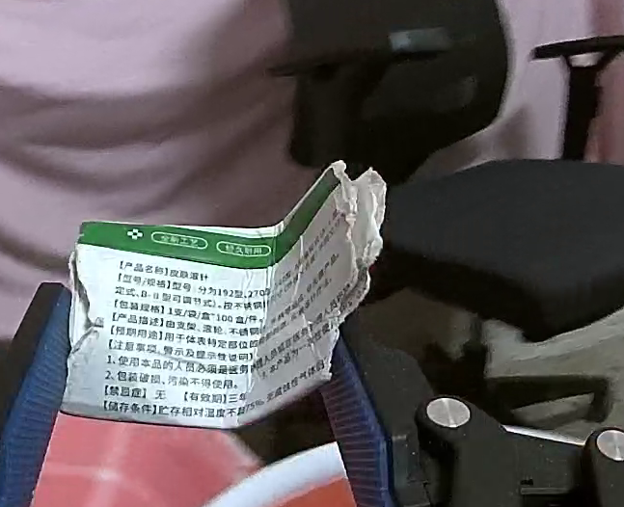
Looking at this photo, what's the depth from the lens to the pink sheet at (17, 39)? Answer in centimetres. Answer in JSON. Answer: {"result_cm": 87.9}
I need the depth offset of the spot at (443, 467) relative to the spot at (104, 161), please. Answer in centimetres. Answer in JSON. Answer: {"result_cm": -88.7}
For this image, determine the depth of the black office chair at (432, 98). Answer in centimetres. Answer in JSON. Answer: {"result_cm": 92.7}
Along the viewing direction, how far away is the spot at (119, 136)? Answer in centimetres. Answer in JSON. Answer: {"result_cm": 95.5}
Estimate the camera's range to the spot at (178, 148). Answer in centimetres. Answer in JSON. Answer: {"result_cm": 98.6}
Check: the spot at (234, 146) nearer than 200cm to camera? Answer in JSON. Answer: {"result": true}
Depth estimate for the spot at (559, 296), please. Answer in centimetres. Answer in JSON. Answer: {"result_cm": 49.4}
